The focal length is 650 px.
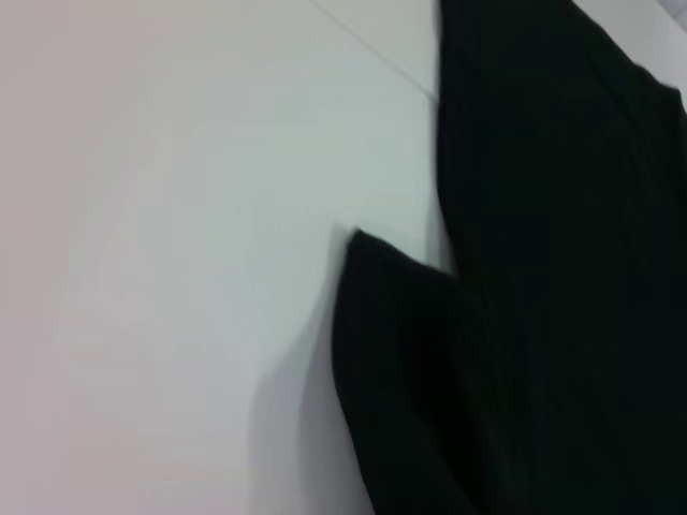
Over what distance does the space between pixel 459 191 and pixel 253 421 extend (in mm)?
186

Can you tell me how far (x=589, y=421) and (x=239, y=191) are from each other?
205mm

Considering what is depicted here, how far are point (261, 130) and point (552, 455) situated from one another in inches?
7.47

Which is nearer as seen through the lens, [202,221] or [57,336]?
[57,336]

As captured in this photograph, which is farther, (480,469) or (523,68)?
(523,68)

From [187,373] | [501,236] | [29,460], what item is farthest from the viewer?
[501,236]

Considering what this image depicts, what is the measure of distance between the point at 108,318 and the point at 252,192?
3.17 inches

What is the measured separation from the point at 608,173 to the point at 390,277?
28.8 cm

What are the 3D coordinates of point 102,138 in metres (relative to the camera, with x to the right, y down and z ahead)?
(-0.077, -0.040, 0.217)

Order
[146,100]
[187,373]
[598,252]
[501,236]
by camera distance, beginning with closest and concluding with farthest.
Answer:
[187,373], [146,100], [501,236], [598,252]

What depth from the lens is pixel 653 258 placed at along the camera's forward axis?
46.7cm

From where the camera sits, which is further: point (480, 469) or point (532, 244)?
point (532, 244)

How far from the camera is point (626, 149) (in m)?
0.53

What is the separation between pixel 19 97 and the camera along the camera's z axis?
20.3 centimetres

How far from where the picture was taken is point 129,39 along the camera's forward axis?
24.4 centimetres

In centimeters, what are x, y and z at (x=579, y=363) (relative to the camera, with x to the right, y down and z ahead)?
(12.4, 5.2, 33.7)

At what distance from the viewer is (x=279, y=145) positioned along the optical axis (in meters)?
0.27

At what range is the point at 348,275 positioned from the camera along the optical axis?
0.848 ft

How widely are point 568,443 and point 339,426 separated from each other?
0.13 m

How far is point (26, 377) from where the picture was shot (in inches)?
6.66

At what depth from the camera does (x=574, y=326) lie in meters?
0.35

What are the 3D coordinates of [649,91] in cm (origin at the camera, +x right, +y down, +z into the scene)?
(29.7, -16.1, 62.5)

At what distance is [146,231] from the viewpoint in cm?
21.2
